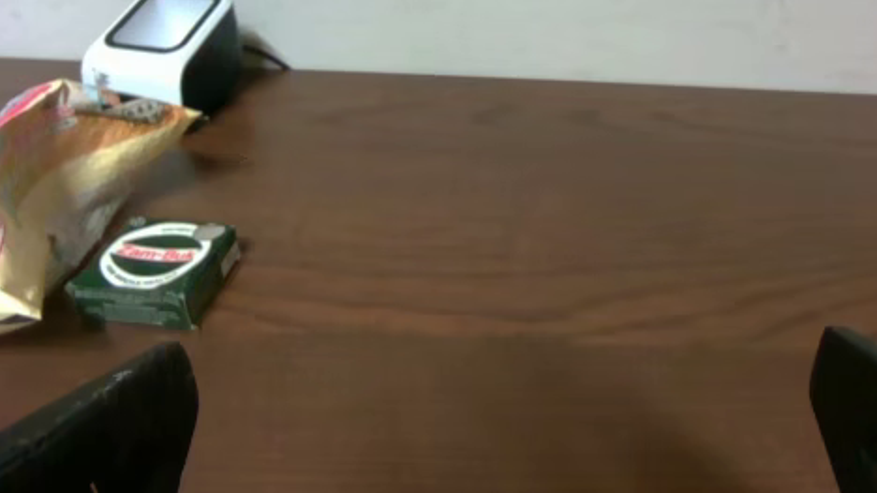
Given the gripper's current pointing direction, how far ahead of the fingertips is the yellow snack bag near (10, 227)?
177 mm.
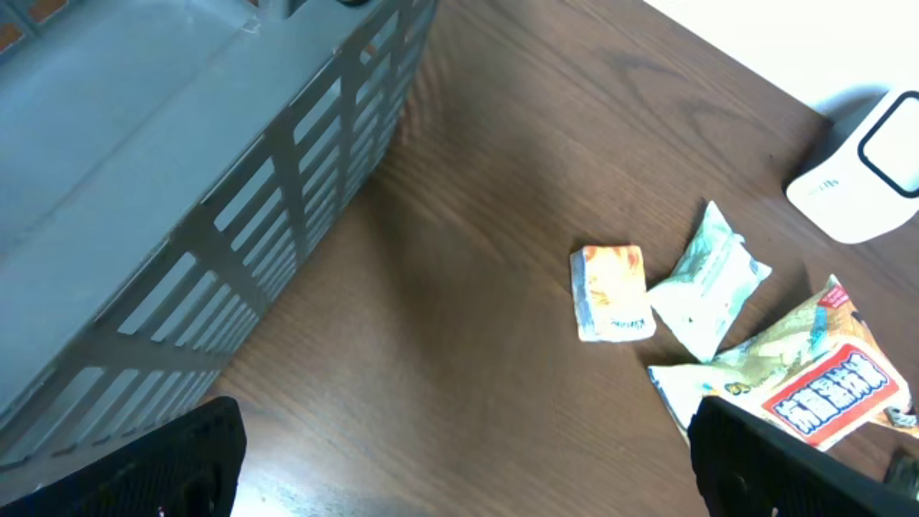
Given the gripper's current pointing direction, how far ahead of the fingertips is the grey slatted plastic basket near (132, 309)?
20 mm.
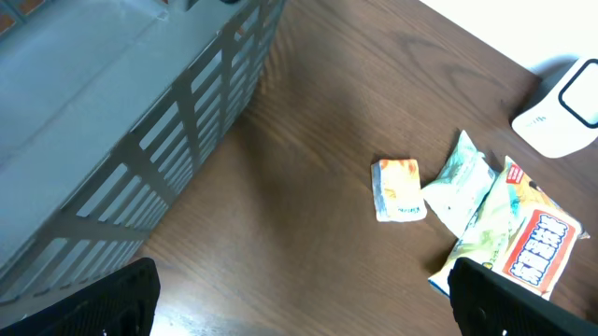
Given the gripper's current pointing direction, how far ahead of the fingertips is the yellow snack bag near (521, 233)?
214 mm.
